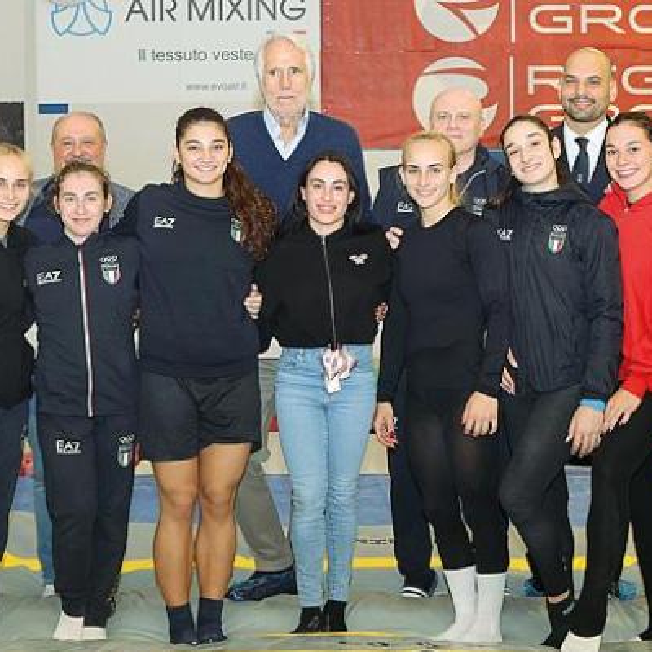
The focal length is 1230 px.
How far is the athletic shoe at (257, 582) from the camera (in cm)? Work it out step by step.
Edges: (229, 588), (296, 583)
True size parallel to the image plane: about 25.3 cm
Size in the image = sqrt((296 - 229)^2 + (588 - 583)^2) = 67 px
Distance from the camera = focal length * true size / size in the image = 1230 * 25.3 / 67 = 464.5 cm
